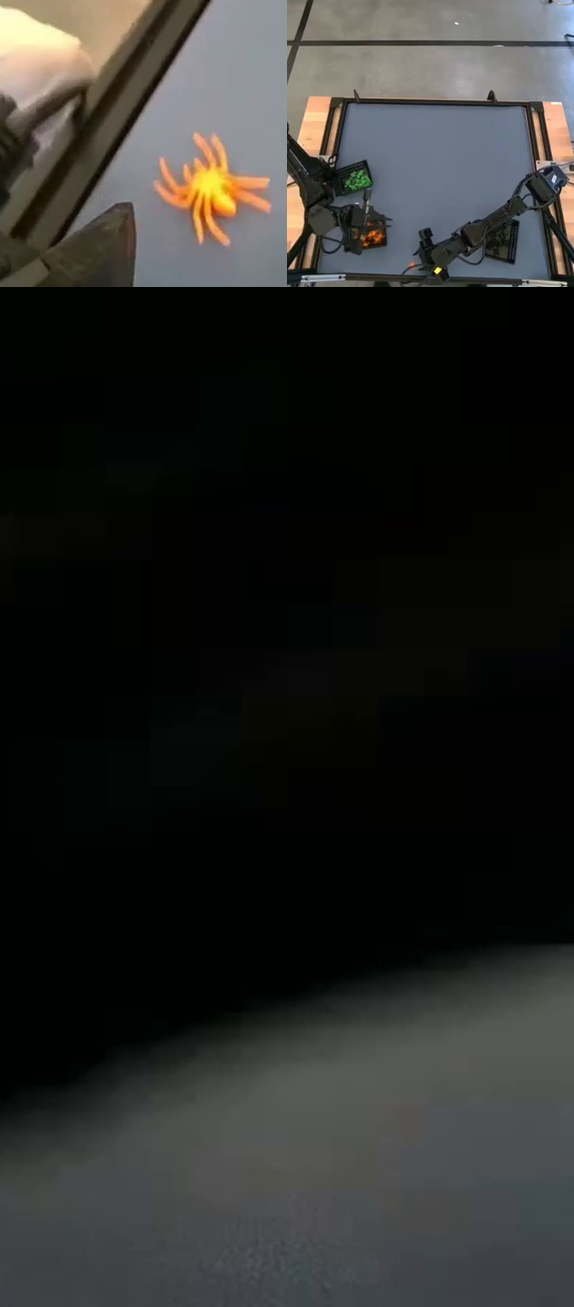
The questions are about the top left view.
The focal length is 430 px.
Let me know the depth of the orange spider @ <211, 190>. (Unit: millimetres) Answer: 134 mm.
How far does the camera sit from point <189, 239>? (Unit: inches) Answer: 5.0 in.
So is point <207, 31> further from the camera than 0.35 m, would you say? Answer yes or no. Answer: No.
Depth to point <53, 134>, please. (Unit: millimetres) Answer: 148 mm.
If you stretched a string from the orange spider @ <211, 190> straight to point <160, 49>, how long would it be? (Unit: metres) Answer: 0.063 m.
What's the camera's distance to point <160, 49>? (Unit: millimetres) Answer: 169 mm.
